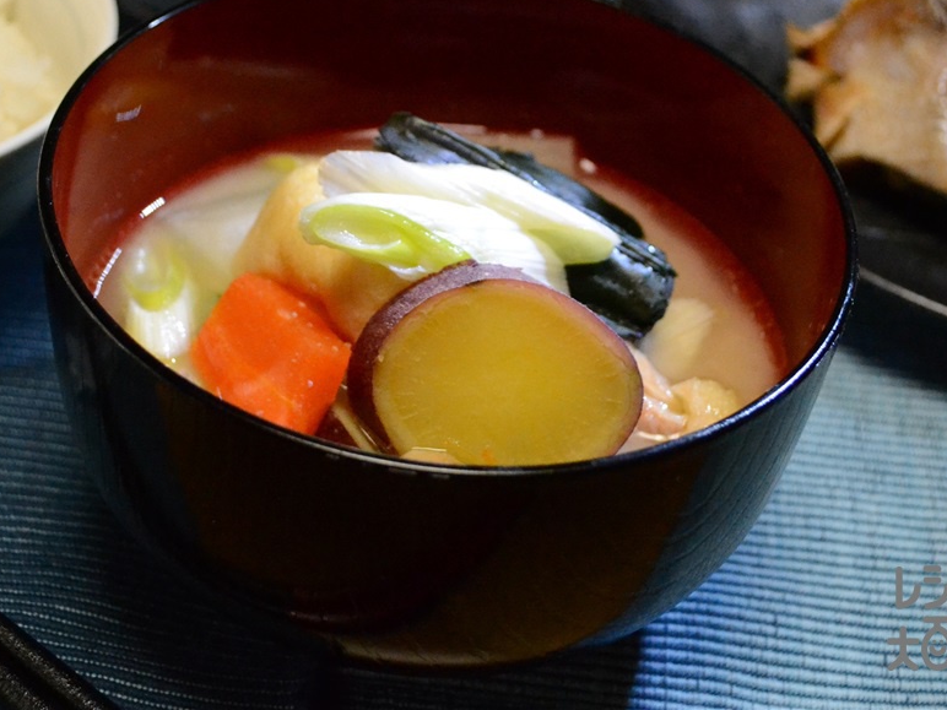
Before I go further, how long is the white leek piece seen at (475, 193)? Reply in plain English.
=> 48 millimetres.
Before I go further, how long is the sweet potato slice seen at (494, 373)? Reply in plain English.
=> 39 millimetres.
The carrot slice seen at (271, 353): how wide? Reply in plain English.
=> The carrot slice seen at (271, 353): about 22 millimetres.
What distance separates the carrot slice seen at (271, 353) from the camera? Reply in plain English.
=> The depth is 231 millimetres.
